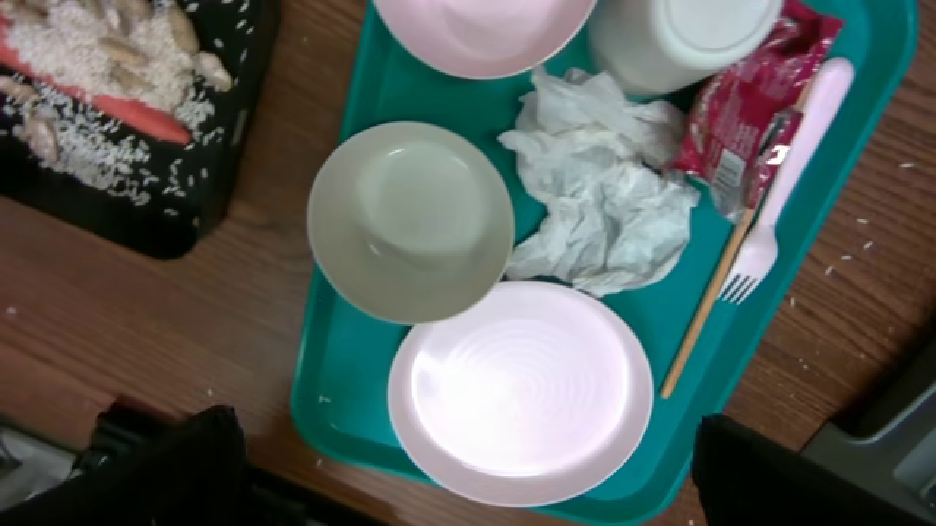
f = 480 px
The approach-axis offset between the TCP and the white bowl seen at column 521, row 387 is 20.6 centimetres.
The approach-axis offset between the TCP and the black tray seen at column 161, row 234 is 22.6 centimetres.
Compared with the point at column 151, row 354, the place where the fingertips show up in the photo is lower.
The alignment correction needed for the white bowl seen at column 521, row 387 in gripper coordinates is 3.9 centimetres right and 16.5 centimetres down.
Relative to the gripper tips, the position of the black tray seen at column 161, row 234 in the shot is higher.
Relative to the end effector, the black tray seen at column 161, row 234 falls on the left.
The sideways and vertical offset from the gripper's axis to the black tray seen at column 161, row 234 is 20.9 centimetres left and 5.1 centimetres down.
